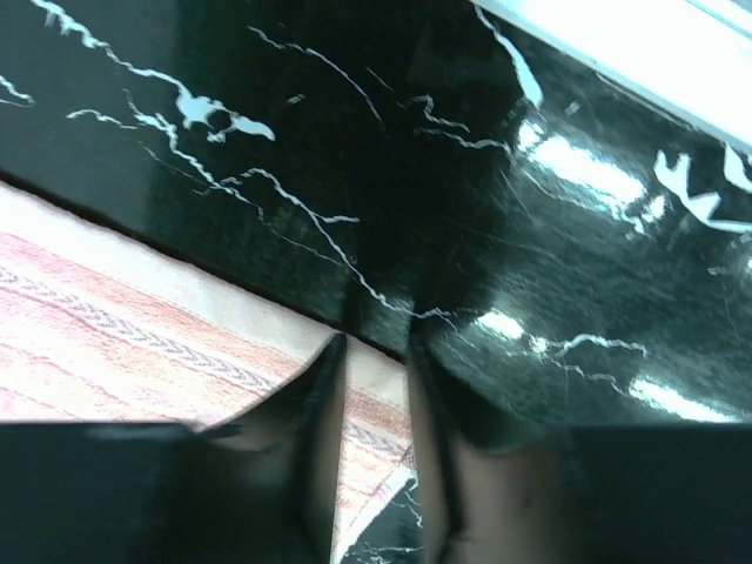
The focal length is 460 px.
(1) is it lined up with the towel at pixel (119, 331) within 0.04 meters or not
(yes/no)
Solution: No.
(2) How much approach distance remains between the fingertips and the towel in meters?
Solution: ~0.013 meters.
